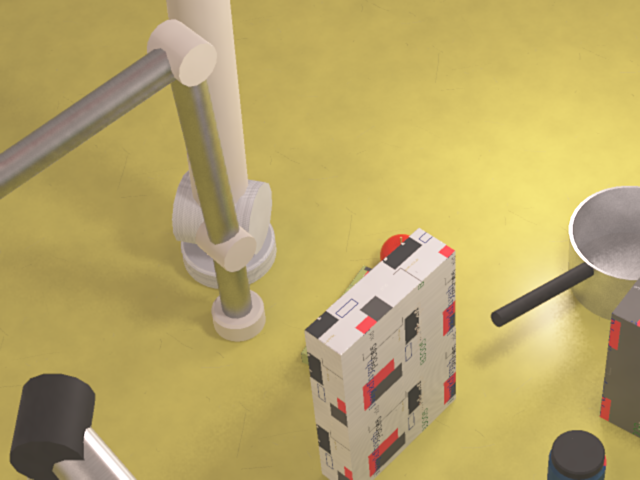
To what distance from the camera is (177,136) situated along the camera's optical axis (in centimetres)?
238.3

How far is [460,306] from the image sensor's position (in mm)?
2123

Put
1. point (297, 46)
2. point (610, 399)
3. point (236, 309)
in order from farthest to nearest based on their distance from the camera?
point (297, 46), point (236, 309), point (610, 399)

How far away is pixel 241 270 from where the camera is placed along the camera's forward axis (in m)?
2.026

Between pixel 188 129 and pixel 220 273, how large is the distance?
0.275 meters

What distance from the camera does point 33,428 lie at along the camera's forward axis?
1.180 m

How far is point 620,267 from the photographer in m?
2.144

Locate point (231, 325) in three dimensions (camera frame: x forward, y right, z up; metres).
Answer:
(2.084, -0.120, -0.116)

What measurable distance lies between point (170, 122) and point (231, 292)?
0.453 meters

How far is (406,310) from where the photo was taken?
177.7cm

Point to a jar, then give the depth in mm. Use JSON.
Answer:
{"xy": [577, 457], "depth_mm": 1792}

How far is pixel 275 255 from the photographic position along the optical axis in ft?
7.216

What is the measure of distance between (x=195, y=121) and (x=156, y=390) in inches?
17.21

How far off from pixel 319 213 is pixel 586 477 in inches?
25.46

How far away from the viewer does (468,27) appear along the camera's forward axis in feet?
8.217

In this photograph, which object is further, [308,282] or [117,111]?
[308,282]

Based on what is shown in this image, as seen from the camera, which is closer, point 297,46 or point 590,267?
point 590,267

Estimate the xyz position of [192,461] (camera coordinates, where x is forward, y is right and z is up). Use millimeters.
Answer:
(1984, -165, -286)
